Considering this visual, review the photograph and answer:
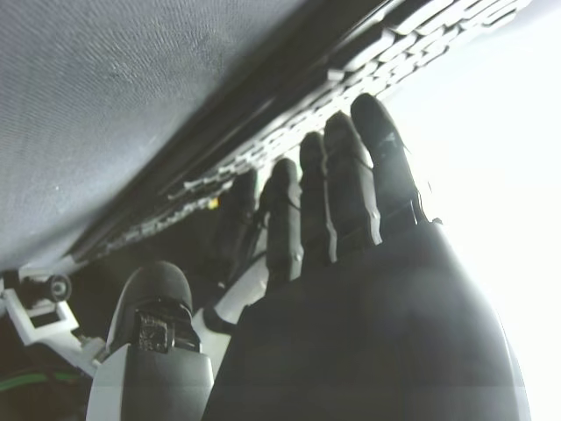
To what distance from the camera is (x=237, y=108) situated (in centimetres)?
13.7

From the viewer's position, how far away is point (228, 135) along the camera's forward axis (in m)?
0.149
